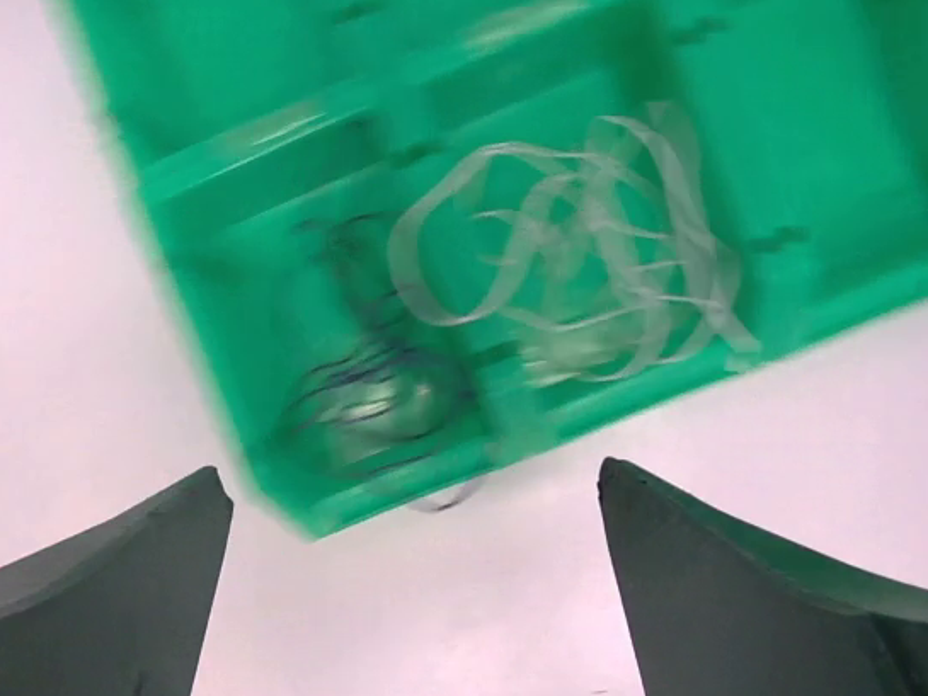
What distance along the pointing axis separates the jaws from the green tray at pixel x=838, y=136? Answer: 8.9 inches
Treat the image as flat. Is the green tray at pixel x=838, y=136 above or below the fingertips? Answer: above
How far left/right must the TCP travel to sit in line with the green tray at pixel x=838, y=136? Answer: right by 8.2 inches
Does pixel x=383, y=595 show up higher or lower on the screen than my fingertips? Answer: lower
